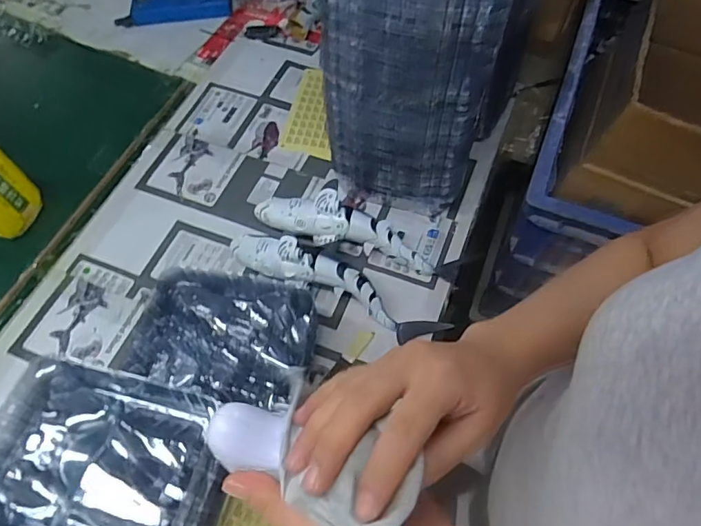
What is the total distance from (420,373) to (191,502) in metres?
0.312

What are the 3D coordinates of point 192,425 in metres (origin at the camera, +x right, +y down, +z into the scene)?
(-0.162, 0.167, 0.503)

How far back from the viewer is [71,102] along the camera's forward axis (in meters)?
0.921

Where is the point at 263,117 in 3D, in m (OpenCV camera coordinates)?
(-0.158, -0.263, 0.892)

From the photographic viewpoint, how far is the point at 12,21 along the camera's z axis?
3.333ft

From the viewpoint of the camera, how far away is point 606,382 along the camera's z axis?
250mm

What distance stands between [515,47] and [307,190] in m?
0.387

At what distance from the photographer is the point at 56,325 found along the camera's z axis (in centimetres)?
69.8

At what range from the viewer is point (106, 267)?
2.450ft

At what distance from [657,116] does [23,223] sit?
869 mm

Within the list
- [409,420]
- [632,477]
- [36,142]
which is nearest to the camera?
[632,477]

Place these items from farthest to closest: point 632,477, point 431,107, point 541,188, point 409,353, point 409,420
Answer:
point 541,188 → point 431,107 → point 409,353 → point 409,420 → point 632,477

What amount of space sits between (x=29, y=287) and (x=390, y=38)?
623mm

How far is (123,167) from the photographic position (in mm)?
843

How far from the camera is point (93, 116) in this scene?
2.955 feet

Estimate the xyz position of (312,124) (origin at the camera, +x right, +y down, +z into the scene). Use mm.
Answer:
(-68, -248, 881)

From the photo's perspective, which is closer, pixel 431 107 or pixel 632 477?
pixel 632 477

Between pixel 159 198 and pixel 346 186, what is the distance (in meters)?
0.309

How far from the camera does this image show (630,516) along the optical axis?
20.2 centimetres

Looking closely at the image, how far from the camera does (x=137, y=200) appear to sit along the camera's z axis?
0.808 meters

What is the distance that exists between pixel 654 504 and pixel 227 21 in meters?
1.095

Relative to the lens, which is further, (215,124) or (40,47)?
(40,47)

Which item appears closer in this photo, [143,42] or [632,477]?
[632,477]
